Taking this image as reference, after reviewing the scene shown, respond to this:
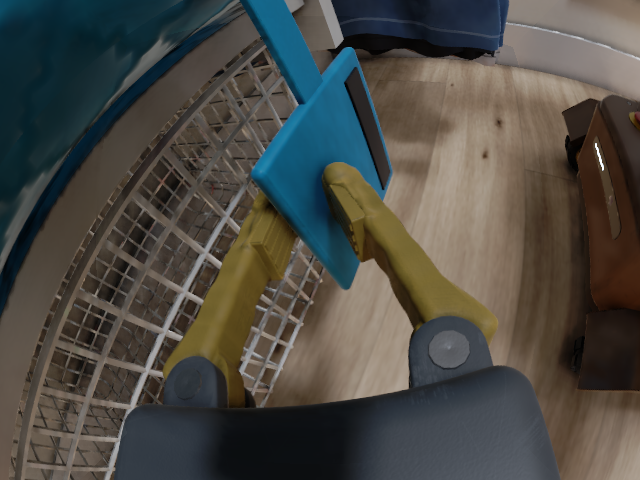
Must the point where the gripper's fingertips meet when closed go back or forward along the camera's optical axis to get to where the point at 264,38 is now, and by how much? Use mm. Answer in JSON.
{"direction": "back", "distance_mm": 51}

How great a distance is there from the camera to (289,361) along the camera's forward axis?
38.6 centimetres

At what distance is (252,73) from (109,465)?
273 mm

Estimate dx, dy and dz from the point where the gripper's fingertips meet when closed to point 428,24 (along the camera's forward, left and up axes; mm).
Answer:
(104, -125, 220)

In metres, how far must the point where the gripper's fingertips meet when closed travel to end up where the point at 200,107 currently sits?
0.08

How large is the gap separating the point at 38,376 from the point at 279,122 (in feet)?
0.72

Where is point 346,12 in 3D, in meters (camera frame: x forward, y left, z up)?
(0.258, -0.031, 0.265)

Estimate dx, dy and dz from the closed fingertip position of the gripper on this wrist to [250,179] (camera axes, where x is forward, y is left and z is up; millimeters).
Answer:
(52, 43, 20)

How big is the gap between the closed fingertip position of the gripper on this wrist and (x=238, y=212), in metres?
0.47

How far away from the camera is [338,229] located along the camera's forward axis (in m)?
0.15

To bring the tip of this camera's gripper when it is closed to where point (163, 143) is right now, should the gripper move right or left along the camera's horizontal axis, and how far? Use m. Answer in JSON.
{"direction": "left", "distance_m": 0.074}

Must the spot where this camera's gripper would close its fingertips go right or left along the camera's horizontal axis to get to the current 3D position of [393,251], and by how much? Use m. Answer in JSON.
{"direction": "right", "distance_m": 0.026}

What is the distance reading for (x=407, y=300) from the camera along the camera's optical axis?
2.96 inches

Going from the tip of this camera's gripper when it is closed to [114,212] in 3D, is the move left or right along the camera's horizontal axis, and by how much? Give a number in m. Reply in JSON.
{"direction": "left", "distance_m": 0.090}

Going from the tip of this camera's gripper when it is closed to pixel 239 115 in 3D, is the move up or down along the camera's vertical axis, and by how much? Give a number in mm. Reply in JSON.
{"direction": "up", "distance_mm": 58}

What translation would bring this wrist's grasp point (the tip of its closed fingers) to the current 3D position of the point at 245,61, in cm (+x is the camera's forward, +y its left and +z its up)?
(1.7, 4.3, 9.2)

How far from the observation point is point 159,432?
41mm

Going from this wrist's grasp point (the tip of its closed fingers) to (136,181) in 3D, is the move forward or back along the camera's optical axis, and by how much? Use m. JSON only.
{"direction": "back", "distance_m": 0.021}

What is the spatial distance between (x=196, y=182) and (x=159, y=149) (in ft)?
0.10

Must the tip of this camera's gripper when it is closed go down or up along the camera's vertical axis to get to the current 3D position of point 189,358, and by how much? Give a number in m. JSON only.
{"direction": "down", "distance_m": 0.053}
